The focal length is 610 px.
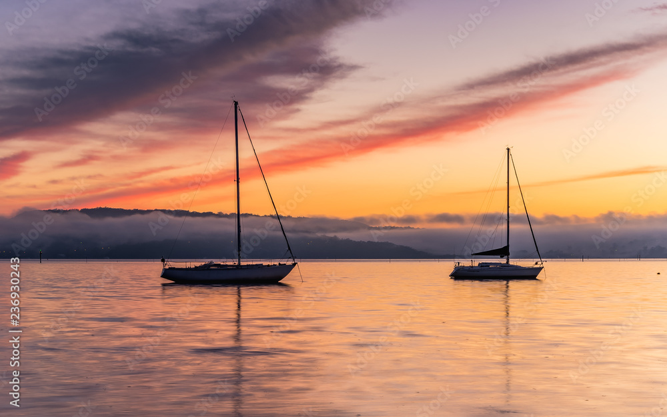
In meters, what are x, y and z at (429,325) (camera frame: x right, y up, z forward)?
(5.83, -7.15, 37.31)

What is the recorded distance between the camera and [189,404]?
17.0 meters

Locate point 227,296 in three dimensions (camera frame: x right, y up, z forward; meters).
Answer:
(-11.20, -9.33, 64.88)

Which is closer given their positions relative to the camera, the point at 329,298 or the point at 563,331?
the point at 563,331

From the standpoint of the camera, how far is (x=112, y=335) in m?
33.1

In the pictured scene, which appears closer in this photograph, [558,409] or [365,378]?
[558,409]

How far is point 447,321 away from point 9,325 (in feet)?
89.2

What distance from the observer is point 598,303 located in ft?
182

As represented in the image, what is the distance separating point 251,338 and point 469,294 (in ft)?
140

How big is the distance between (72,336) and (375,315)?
20.7m

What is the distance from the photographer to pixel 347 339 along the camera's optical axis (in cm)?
3102

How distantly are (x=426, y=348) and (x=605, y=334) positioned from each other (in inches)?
462

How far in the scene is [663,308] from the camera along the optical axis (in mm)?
50781

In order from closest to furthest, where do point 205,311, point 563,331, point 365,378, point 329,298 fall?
1. point 365,378
2. point 563,331
3. point 205,311
4. point 329,298

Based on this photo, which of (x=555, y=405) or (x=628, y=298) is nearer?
(x=555, y=405)

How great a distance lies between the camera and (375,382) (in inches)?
800

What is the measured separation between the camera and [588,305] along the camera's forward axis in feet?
177

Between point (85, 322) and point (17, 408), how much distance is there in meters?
24.5

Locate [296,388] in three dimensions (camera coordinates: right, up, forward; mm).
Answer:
(-1160, -5644, 19188)

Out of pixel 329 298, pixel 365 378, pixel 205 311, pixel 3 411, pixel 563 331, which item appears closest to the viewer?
pixel 3 411

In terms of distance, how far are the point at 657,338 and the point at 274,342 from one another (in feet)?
64.4

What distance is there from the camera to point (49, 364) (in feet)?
78.2

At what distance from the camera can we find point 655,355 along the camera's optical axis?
84.9ft
